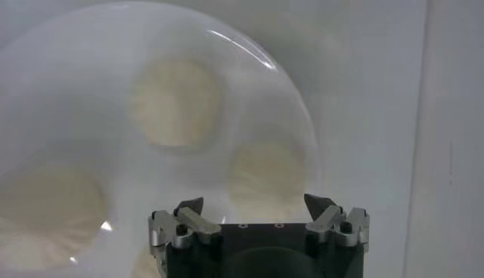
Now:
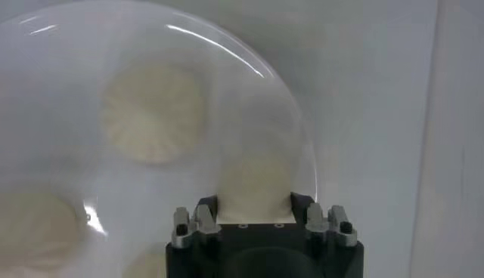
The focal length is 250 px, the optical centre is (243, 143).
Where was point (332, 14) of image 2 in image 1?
[332, 21]
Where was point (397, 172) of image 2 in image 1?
[392, 166]
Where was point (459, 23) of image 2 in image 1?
[446, 31]
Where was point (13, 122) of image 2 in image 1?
[49, 109]
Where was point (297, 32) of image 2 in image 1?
[301, 36]
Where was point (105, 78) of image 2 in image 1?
[131, 72]
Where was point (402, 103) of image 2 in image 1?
[396, 103]
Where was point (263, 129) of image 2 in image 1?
[271, 122]
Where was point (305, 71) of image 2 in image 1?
[309, 71]
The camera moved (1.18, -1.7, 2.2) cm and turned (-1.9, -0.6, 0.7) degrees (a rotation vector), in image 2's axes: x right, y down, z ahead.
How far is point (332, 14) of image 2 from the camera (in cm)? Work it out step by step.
Match in image 1: (332, 21)
Lens distortion: small
Corrected for the turn = (332, 21) rotated by (1.9, 0.6, -0.7) degrees = (335, 9)
Disparity in y = 9 - 14 = -5 px, too small to triangulate
Depth ≈ 25.3 cm
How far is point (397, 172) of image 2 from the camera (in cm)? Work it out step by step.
Match in image 1: (392, 166)
Lens distortion: small
Corrected for the turn = (392, 166) rotated by (1.9, 0.6, -0.7) degrees = (395, 156)
Disparity in y = 156 - 172 = -16 px
Pixels from centre = 156 - 143 = 13 px
Depth = (focal length × move down - pixels from centre × move ahead) / disparity = (250 × (-1.7) - 13 × 2.2) / (-16) = (-425 - 28.6) / (-16) = -453.6 / (-16) = 28.4 cm
